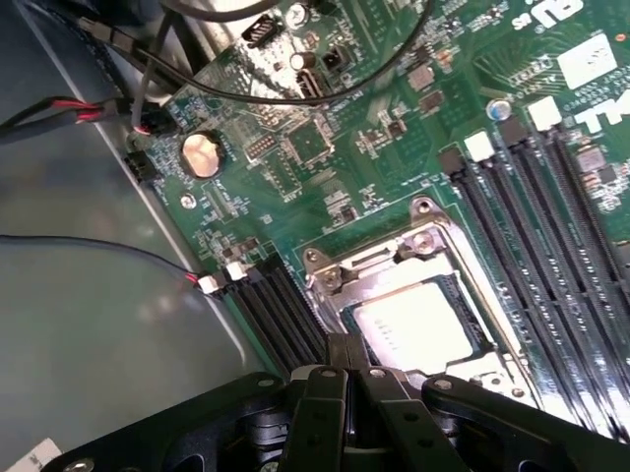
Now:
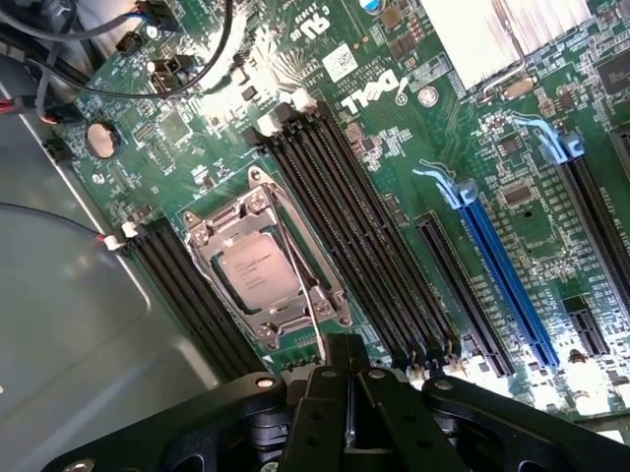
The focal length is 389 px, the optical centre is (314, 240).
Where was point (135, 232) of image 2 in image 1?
[244, 274]
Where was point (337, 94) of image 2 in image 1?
[571, 106]
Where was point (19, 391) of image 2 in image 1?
out of view
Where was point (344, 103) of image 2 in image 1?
[580, 118]
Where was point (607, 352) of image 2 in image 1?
out of view
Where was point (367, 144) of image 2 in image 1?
[606, 174]
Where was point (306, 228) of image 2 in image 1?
[487, 278]
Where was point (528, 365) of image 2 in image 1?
out of view
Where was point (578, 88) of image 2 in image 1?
out of view
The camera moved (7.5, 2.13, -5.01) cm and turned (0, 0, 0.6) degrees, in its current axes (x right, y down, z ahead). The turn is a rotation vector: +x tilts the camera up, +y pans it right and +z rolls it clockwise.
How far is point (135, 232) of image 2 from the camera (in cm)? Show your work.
Match in image 1: (244, 274)
Lens distortion: small
With the camera's turn undone = (244, 274) rotated by (0, 0, -0.6) degrees = (244, 275)
Shift in x = 244 - 135 = 109 px
Pixels from centre = 244 - 314 = -70 px
Depth = (focal length * move right - pixels from centre * move ahead) / shift = (389 * 7.5 - (-70) * (-5.01)) / 109 = (2917.5 - 350.7) / 109 = 2566.8 / 109 = 23.5 cm
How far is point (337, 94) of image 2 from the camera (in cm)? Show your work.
Match in image 1: (571, 106)
Lens distortion: small
With the camera's turn undone = (571, 106) rotated by (0, 0, -0.6) degrees = (570, 103)
Shift in x = 570 - 337 = 233 px
Pixels from centre = 570 - 314 = 256 px
Depth = (focal length * move right - pixels from centre * move ahead) / shift = (389 * 7.5 - 256 * (-5.01)) / 233 = (2917.5 - (-1282.56)) / 233 = 4200.06 / 233 = 18.0 cm
